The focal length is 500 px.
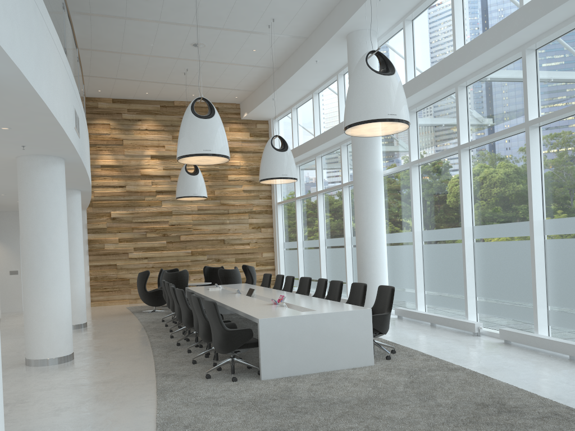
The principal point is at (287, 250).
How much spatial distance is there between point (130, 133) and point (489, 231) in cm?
1222

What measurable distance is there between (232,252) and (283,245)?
180 centimetres

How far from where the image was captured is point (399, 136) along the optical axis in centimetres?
1073

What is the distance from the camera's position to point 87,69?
44.5 ft

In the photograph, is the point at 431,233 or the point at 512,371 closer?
the point at 512,371

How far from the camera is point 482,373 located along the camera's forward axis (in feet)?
19.0

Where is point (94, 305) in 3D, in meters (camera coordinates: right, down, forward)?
(-6.17, 1.77, 15.88)

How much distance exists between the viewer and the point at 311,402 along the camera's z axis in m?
4.96

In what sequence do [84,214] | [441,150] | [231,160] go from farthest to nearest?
1. [231,160]
2. [84,214]
3. [441,150]

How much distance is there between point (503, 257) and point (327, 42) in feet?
20.8

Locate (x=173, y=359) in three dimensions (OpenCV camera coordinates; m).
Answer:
(-1.67, 1.60, 7.29)

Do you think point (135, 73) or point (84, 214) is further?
point (84, 214)

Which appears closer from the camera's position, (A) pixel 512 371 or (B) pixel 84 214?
(A) pixel 512 371

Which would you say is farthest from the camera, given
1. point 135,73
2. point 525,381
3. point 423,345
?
point 135,73

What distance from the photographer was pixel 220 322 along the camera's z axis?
5893 mm

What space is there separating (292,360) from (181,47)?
9456 millimetres

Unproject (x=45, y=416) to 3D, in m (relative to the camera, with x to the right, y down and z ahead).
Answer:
(-2.41, 1.65, 4.95)

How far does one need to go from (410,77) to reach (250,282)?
7263mm

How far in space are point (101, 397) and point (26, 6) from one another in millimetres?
3949

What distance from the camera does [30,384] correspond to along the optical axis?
6.26 meters

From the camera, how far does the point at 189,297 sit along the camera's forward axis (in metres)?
7.60

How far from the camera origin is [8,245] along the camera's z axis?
1523cm

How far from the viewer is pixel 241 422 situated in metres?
4.45
